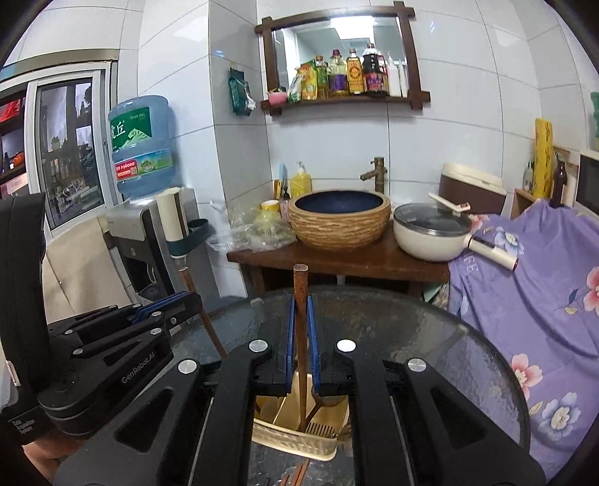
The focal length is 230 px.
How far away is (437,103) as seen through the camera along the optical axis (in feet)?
2.456

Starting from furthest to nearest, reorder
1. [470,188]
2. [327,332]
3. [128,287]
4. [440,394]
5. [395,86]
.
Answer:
1. [128,287]
2. [395,86]
3. [470,188]
4. [327,332]
5. [440,394]

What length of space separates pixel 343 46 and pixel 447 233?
0.930m

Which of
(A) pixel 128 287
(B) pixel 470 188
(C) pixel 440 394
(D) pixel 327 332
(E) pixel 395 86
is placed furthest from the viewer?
(A) pixel 128 287

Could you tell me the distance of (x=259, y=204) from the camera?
3.534 ft

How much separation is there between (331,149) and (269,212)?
42.2 cm

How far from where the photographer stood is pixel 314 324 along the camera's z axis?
3.72 inches

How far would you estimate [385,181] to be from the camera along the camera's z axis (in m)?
0.989

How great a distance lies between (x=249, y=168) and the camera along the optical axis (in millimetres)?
974

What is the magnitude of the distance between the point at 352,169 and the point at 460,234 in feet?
1.983

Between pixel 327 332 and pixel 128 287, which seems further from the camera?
pixel 128 287

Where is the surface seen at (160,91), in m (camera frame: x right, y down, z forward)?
(-0.605, -0.657, 0.711)

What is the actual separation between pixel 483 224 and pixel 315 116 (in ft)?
2.780

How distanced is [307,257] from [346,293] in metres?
0.222

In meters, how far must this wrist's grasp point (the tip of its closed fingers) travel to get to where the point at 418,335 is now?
0.417

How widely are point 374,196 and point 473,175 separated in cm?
42.4

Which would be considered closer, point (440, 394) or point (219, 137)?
point (440, 394)

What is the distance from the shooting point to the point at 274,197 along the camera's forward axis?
1.136 meters

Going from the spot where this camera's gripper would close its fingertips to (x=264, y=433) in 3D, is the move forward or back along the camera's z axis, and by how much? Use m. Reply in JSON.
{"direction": "forward", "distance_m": 0.064}

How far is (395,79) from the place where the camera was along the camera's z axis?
706 millimetres

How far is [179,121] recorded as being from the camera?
750 mm

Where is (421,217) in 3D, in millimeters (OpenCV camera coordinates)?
(394, -76, 667)

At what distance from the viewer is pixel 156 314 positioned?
0.395 ft

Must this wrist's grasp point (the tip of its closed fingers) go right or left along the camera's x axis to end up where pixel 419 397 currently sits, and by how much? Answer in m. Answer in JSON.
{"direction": "right", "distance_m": 0.036}

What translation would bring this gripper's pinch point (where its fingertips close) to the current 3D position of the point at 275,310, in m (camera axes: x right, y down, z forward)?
(-0.059, 0.134, 0.422)

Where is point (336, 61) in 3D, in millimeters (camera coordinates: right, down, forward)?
(160, -774, 761)

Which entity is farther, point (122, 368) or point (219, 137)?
point (219, 137)
